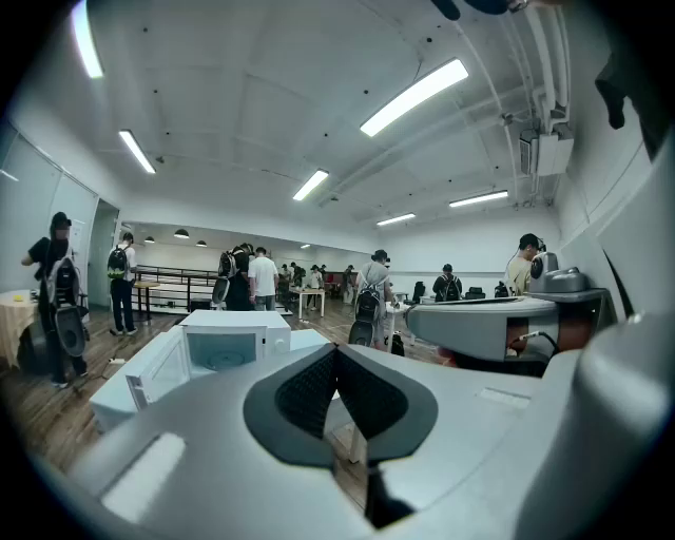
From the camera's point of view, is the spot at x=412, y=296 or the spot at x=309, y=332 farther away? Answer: Of the spot at x=309, y=332 and the spot at x=412, y=296, the more distant from the viewpoint is the spot at x=412, y=296.
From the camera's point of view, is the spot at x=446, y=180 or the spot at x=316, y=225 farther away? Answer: Of the spot at x=316, y=225 and the spot at x=446, y=180, the more distant from the viewpoint is the spot at x=316, y=225.
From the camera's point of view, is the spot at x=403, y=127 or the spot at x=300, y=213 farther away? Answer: Of the spot at x=300, y=213 and the spot at x=403, y=127, the more distant from the viewpoint is the spot at x=300, y=213.
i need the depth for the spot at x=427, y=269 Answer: In camera coordinates, the spot at x=427, y=269 has a depth of 484 cm.
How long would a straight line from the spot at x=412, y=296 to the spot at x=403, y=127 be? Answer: A straight line from the spot at x=412, y=296 to the spot at x=403, y=127 would be 481 cm long.
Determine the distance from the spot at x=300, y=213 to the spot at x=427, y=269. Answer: A straight line from the spot at x=300, y=213 to the spot at x=427, y=269 would be 444 cm long.
